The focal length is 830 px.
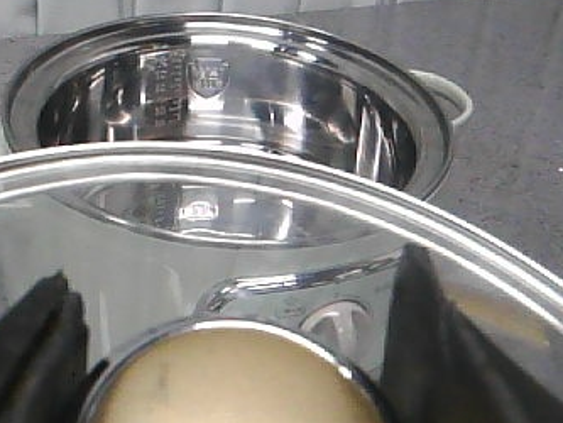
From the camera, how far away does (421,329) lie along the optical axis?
112 millimetres

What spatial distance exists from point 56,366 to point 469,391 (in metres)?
0.048

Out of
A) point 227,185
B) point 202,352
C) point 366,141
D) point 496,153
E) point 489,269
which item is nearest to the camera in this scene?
point 202,352

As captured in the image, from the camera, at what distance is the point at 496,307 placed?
196 millimetres

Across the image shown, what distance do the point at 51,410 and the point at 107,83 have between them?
1.366 ft

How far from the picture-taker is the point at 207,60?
0.528 meters

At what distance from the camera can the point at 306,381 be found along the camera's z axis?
105 mm

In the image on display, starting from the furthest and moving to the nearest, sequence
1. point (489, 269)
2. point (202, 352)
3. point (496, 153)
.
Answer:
point (496, 153) > point (489, 269) > point (202, 352)

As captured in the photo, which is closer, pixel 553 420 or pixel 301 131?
pixel 553 420

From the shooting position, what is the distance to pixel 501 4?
3.228 feet

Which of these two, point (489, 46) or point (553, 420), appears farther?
point (489, 46)

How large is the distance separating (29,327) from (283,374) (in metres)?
0.031

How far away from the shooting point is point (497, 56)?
0.859 meters

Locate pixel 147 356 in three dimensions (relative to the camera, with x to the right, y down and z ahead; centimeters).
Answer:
(-1.7, 1.8, 10.5)

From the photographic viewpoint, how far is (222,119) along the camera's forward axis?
54.2 cm

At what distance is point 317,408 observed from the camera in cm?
10.3

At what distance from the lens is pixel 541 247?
0.593m

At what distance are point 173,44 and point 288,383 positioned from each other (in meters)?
0.437

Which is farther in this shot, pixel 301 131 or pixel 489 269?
pixel 301 131

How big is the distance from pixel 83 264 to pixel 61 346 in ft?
0.711

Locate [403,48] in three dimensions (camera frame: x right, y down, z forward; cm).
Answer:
(12.5, -16.8, 85.0)

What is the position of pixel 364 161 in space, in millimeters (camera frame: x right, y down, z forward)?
(48, -29, 482)

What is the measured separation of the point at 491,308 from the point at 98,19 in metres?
0.679
